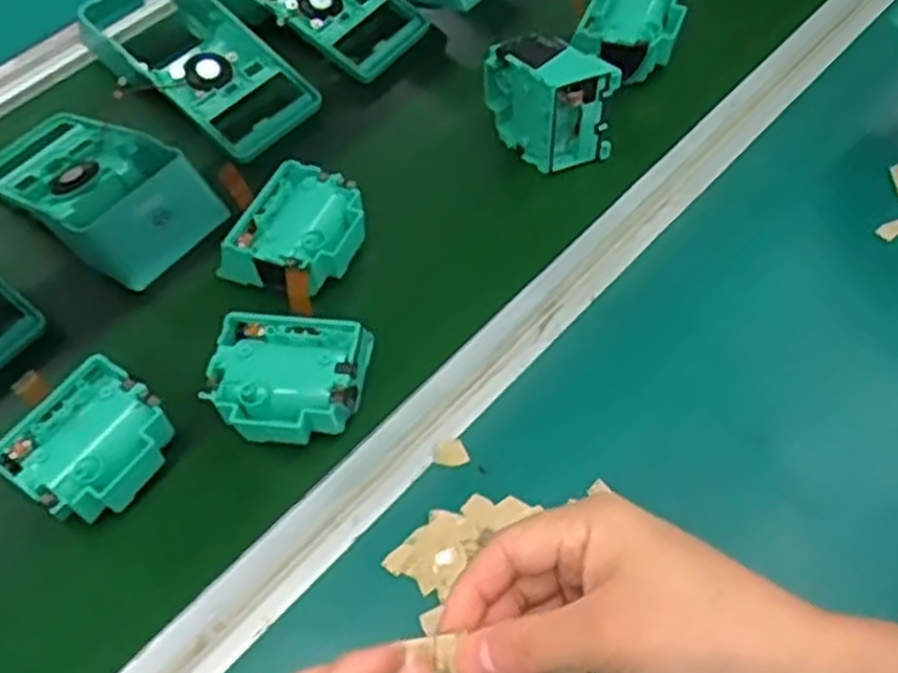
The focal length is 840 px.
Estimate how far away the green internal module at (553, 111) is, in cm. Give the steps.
Endpoints: (541, 35), (542, 173)
Real size ~ 8.7 cm
Apparent size = sqrt((542 - 541)**2 + (173 - 35)**2) = 138 px
Distance from the camera = focal length * real size / apparent size = 840 * 8.7 / 138 = 53.0 cm
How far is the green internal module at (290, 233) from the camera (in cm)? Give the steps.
Endpoints: (303, 163), (261, 288)
Real size ~ 7.8 cm
Apparent size = sqrt((303 - 261)**2 + (288 - 163)**2) = 132 px
Distance from the camera = focal length * real size / apparent size = 840 * 7.8 / 132 = 49.6 cm
